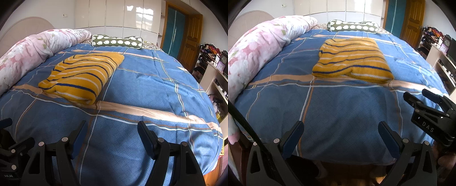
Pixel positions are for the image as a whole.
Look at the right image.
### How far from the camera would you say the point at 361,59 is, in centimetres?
about 20.6 cm

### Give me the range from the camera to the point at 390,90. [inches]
about 7.7 in

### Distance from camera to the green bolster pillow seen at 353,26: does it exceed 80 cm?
no

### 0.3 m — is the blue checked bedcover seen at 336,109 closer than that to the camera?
yes

